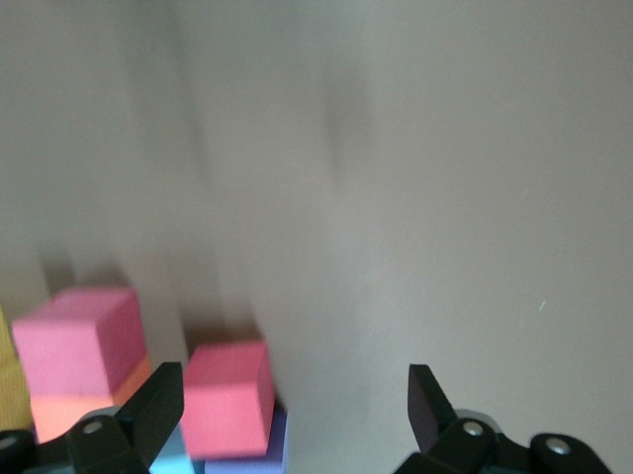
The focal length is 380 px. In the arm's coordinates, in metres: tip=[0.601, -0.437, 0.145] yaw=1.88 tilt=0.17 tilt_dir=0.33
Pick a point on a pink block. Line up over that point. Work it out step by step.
Pink block: pixel (80, 343)
Where the gripper would land: (305, 270)
Offset right in the image ≈ -0.154 m
Offset up in the image ≈ -0.029 m
Image right, in the arm's axes = (cos(yaw), sin(yaw)) = (cos(1.88), sin(1.88)) = (-0.304, 0.953)
Image up, in the arm's axes = (-sin(yaw), cos(yaw)) = (-0.953, -0.304)
Move = offset right × image right + offset up × image up = -0.154 × (-0.304, 0.953) + (-0.029) × (-0.953, -0.304) = (0.074, -0.138) m
Target = tip + move = (0.601, -0.437) + (0.074, -0.138) = (0.675, -0.575) m
Length of the move = √(0.074² + (-0.138)²) = 0.157 m
Lined up before the move (within 0.02 m)? 0.157 ≥ 0.02, so no
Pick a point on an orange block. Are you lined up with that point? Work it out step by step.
Orange block: pixel (55, 412)
Where the gripper would land: (305, 270)
Offset right in the image ≈ -0.181 m
Offset up in the image ≈ -0.085 m
Image right, in the arm's axes = (cos(yaw), sin(yaw)) = (cos(1.88), sin(1.88)) = (-0.304, 0.953)
Image up, in the arm's axes = (-sin(yaw), cos(yaw)) = (-0.953, -0.304)
Move = offset right × image right + offset up × image up = -0.181 × (-0.304, 0.953) + (-0.085) × (-0.953, -0.304) = (0.136, -0.147) m
Target = tip + move = (0.601, -0.437) + (0.136, -0.147) = (0.737, -0.584) m
Length of the move = √(0.136² + (-0.147)²) = 0.200 m
Lined up (within 0.02 m)? 0.200 ≥ 0.02, so no
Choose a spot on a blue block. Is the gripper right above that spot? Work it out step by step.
Blue block: pixel (278, 439)
Where the gripper would land: (305, 270)
Offset right in the image ≈ -0.025 m
Offset up in the image ≈ -0.131 m
Image right, in the arm's axes = (cos(yaw), sin(yaw)) = (cos(1.88), sin(1.88)) = (-0.304, 0.953)
Image up, in the arm's axes = (-sin(yaw), cos(yaw)) = (-0.953, -0.304)
Move = offset right × image right + offset up × image up = -0.025 × (-0.304, 0.953) + (-0.131) × (-0.953, -0.304) = (0.132, 0.016) m
Target = tip + move = (0.601, -0.437) + (0.132, 0.016) = (0.733, -0.421) m
Length of the move = √(0.132² + 0.016²) = 0.133 m
Lined up (within 0.02 m)? 0.133 ≥ 0.02, so no
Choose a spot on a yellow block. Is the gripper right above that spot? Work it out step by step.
Yellow block: pixel (18, 399)
Where the gripper would land: (305, 270)
Offset right in the image ≈ -0.253 m
Offset up in the image ≈ -0.110 m
Image right, in the arm's axes = (cos(yaw), sin(yaw)) = (cos(1.88), sin(1.88)) = (-0.304, 0.953)
Image up, in the arm's axes = (-sin(yaw), cos(yaw)) = (-0.953, -0.304)
Move = offset right × image right + offset up × image up = -0.253 × (-0.304, 0.953) + (-0.110) × (-0.953, -0.304) = (0.182, -0.208) m
Target = tip + move = (0.601, -0.437) + (0.182, -0.208) = (0.783, -0.645) m
Length of the move = √(0.182² + (-0.208)²) = 0.276 m
Lined up (within 0.02 m)? 0.276 ≥ 0.02, so no
